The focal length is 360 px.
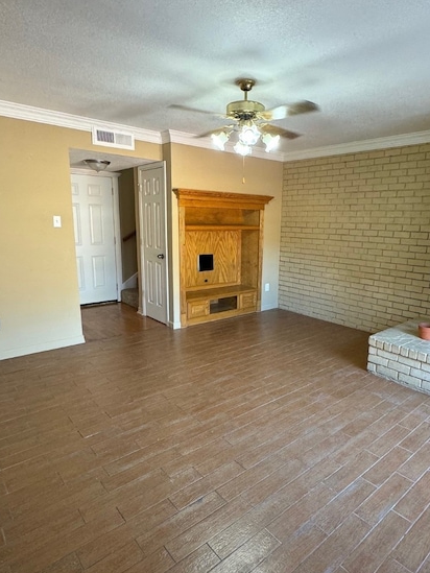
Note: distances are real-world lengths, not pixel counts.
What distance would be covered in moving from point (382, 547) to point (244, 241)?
15.3 feet

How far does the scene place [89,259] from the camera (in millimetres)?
6142

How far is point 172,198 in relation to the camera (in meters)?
4.65

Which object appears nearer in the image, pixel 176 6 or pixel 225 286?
pixel 176 6

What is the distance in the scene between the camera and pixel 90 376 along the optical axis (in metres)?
3.48

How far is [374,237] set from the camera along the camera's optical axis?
448cm

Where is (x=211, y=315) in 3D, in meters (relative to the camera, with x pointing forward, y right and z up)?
(5.31, -0.03, -0.43)

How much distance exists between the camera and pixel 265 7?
175 cm

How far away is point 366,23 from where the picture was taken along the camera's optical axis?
1.82 m

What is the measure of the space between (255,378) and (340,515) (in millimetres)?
1635

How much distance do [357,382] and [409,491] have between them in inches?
53.1

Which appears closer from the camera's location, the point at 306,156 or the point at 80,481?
the point at 80,481

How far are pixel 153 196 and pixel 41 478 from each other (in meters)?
3.66

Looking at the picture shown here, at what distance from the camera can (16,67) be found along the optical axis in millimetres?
2670

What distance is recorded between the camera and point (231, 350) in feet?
13.5

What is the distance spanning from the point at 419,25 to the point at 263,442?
2611 millimetres

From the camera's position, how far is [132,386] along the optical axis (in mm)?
3255

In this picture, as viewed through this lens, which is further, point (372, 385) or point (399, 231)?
point (399, 231)

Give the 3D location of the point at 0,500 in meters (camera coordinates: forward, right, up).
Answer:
(2.02, -1.12, -1.14)

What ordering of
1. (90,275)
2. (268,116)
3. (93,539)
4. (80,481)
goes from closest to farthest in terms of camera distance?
(93,539) < (80,481) < (268,116) < (90,275)

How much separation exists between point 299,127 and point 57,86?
2.36m

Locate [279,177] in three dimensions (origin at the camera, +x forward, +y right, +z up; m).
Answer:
(5.64, 1.05, 1.72)

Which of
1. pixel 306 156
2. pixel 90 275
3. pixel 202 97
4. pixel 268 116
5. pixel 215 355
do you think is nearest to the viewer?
pixel 268 116
